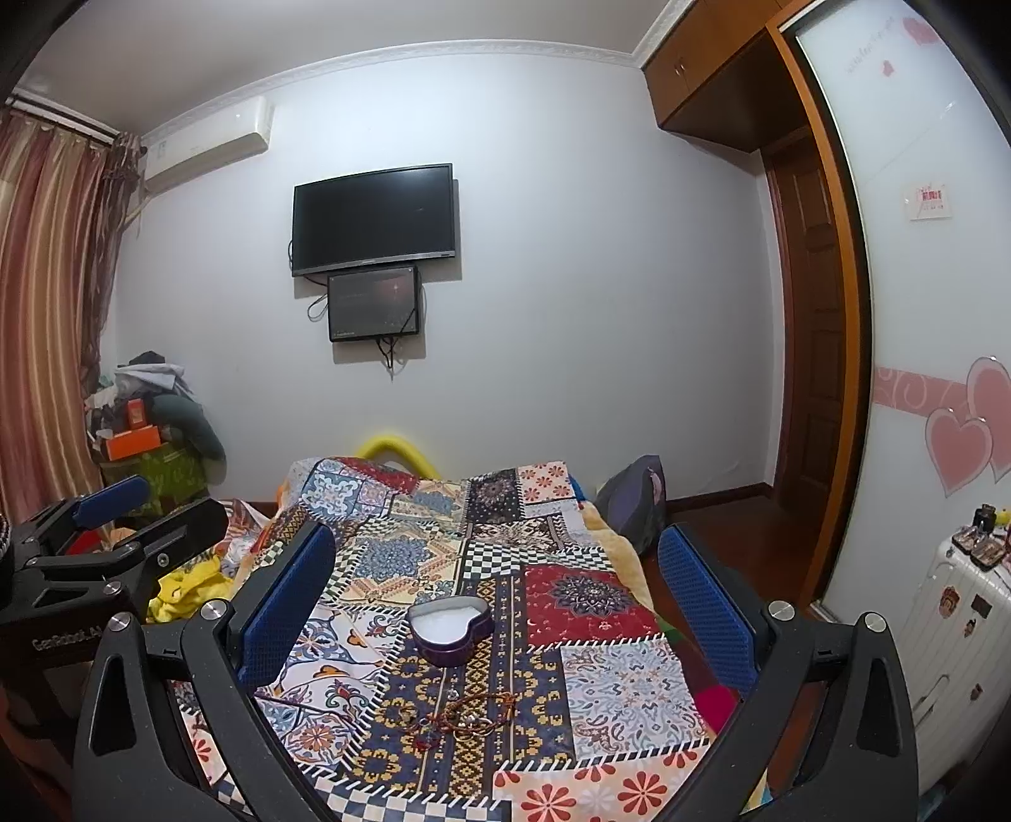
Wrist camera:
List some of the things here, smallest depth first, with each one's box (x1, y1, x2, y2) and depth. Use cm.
purple heart-shaped box: [406, 596, 494, 668], 39.2 cm
black wall-mounted television: [291, 164, 456, 276], 144.9 cm
small black monitor: [328, 266, 420, 341], 150.9 cm
dark backpack: [595, 455, 666, 555], 154.0 cm
yellow curved tube: [355, 434, 441, 480], 168.5 cm

